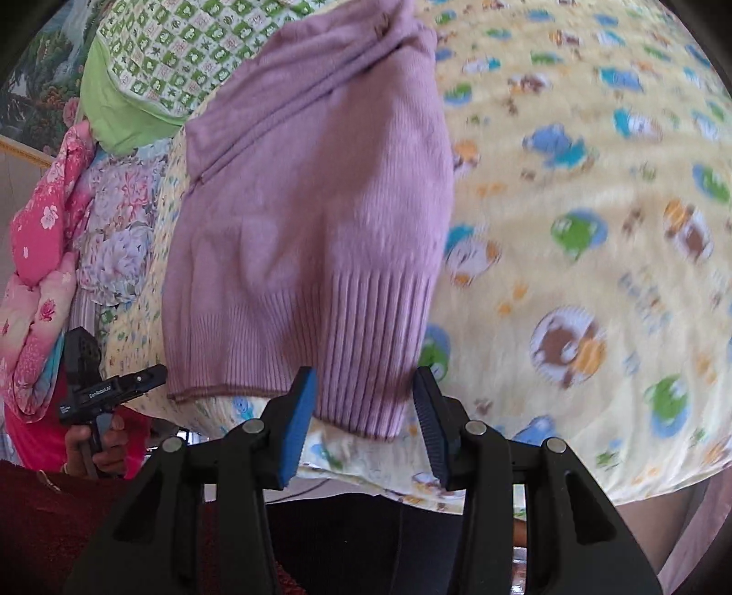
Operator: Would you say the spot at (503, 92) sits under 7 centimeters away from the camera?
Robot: no
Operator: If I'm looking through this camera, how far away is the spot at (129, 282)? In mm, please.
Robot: 475 millimeters.
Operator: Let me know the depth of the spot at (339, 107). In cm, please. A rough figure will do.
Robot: Estimated at 24 centimeters.
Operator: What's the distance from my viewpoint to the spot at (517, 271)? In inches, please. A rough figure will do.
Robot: Depth: 5 inches.
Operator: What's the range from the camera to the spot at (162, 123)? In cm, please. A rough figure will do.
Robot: The camera is 46 centimeters from the spot at (162, 123).
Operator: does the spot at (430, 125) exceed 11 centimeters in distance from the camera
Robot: yes
